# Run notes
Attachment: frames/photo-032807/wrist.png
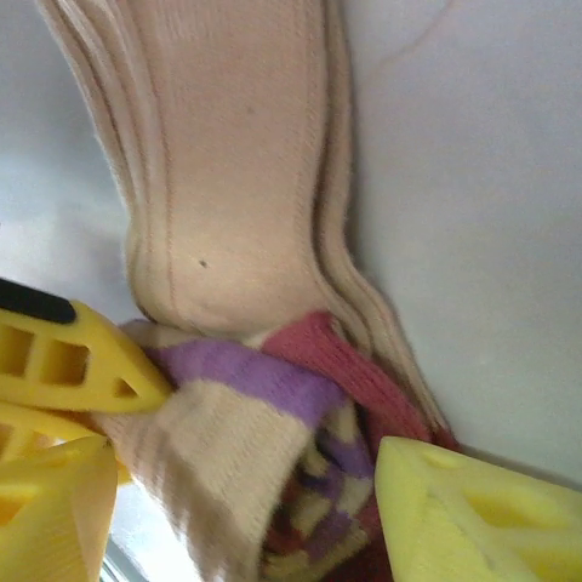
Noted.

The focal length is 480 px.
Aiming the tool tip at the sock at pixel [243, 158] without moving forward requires 1 millimetre left and 52 millimetres up.
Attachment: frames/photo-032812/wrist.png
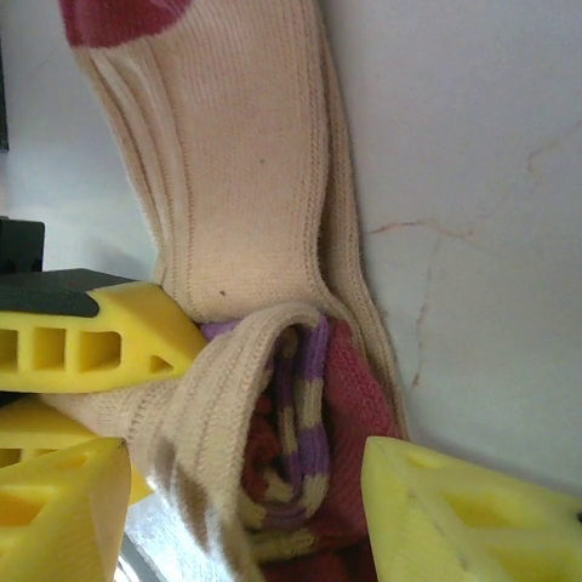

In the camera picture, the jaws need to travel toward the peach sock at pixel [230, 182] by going up.
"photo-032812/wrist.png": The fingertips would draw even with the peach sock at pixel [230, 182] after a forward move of 48 millimetres.
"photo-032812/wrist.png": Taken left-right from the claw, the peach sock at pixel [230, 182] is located 4 millimetres left.
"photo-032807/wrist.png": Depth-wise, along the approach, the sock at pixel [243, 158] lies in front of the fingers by 36 millimetres.
